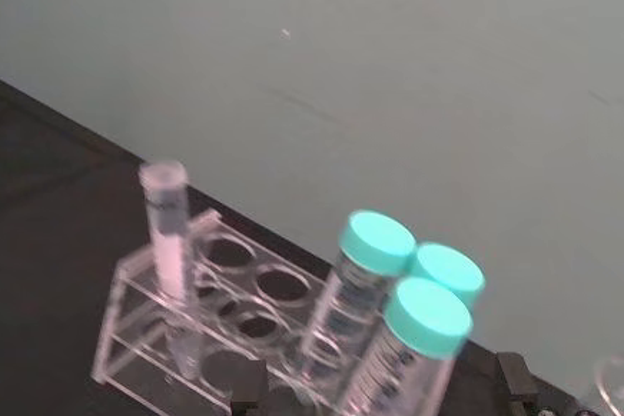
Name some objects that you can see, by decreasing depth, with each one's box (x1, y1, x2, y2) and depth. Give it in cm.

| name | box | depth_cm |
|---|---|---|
| centrifuge tube with teal cap | [408, 242, 485, 309] | 25.6 |
| centrifuge tube with teal cap | [293, 210, 416, 383] | 25.3 |
| white capped plastic tube | [139, 160, 193, 306] | 23.9 |

